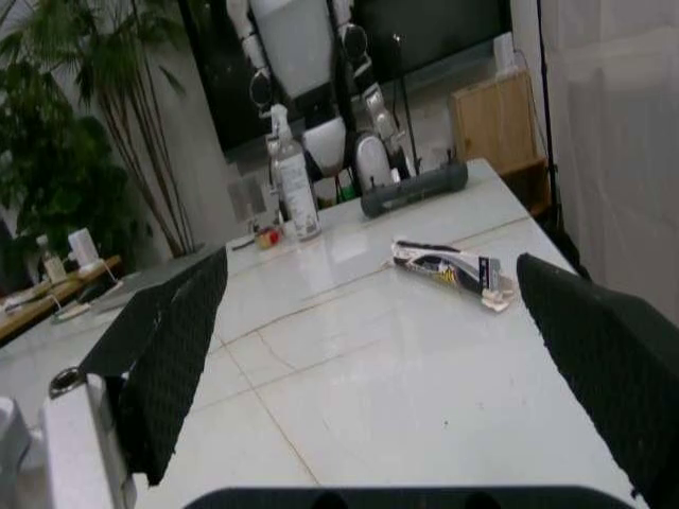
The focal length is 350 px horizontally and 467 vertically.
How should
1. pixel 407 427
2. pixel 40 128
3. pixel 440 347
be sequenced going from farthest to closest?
pixel 40 128
pixel 440 347
pixel 407 427

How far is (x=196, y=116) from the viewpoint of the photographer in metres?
2.680

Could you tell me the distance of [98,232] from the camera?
8.511 ft

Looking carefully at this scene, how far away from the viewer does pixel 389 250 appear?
0.558 meters

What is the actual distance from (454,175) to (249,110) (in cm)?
207.4

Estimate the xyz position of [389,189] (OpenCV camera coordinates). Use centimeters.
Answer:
(11.0, -10.2, 71.1)

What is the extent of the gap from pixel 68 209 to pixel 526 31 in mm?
3122

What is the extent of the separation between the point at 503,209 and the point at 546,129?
5.287ft

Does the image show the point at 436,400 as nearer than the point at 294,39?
Yes

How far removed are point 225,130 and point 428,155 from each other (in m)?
1.478

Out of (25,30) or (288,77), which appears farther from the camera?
(25,30)

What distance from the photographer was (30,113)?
2.364 m

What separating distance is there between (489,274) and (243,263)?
0.579m

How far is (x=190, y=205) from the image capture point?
2.924m

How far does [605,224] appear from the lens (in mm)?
1359

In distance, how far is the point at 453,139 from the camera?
2315 mm

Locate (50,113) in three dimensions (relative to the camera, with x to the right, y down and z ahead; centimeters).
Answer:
(-195.3, -71.9, 231.6)

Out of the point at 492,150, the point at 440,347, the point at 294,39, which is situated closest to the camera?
the point at 440,347

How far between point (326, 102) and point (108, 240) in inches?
92.58

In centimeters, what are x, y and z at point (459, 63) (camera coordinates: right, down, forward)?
(76.0, -88.8, 211.0)

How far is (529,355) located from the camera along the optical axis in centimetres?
28.2

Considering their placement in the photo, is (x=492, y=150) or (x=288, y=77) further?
(x=492, y=150)

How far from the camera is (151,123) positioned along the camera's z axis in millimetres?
2644
